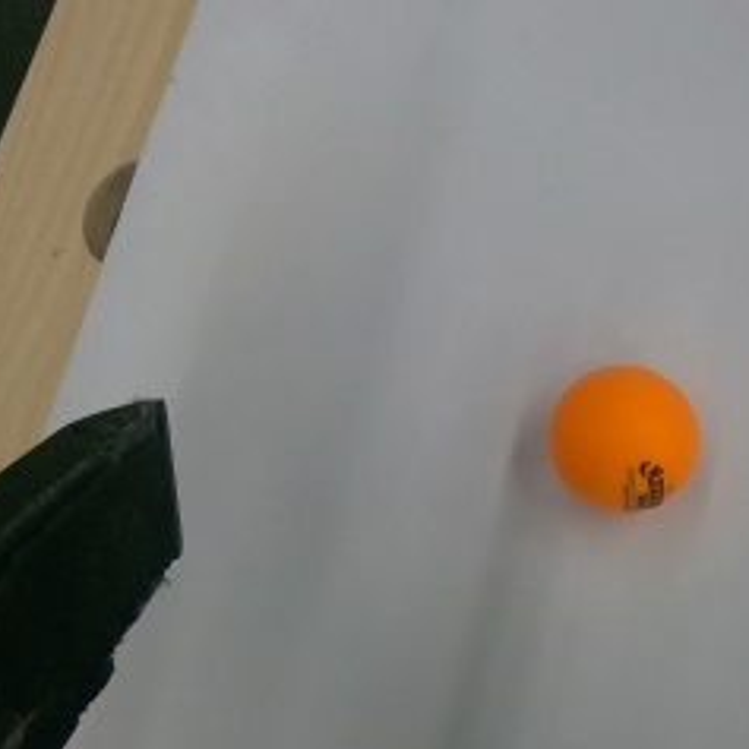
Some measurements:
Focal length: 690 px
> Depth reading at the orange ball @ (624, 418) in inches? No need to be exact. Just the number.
7
